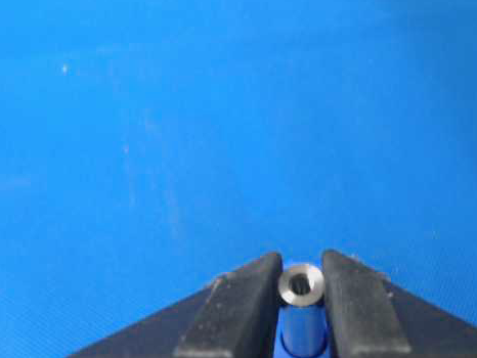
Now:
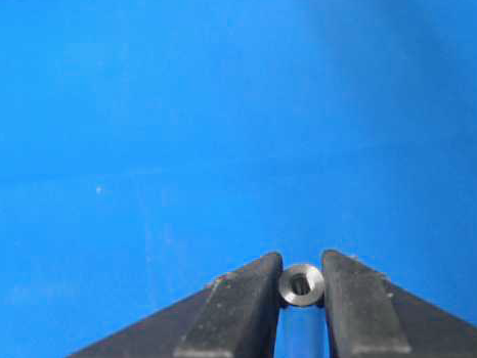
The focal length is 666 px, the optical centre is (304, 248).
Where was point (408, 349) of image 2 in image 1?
on the gripper
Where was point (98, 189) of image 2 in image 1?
[63, 69]
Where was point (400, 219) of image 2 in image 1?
[421, 99]
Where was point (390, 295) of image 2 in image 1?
on the gripper
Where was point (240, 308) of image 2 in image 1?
on the gripper
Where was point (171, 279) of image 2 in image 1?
[152, 170]
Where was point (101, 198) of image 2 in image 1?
[67, 79]
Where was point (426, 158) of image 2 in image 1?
[449, 29]
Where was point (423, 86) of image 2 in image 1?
out of view
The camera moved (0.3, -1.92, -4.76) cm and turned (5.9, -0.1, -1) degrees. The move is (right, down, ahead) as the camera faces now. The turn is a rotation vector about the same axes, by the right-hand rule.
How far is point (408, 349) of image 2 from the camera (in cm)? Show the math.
In image 1: it moves with the camera, so can't triangulate
Depth by eye ~ 9.6 cm
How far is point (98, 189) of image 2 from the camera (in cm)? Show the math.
In image 1: (63, 69)
Lens distortion: small
Without the rotation = (63, 69) rotated by (-5.9, 0.1, 1) degrees = (72, 137)
Parallax in y = 137 - 189 = -52 px
Pixels from centre = 137 - 248 = -111 px
Depth = (focal length * move down - pixels from centre * move ahead) / parallax = (666 * (-1.92) - (-111) * (-4.76)) / (-52) = (-1278.72 - 528.36) / (-52) = -1807.08 / (-52) = 34.8 cm
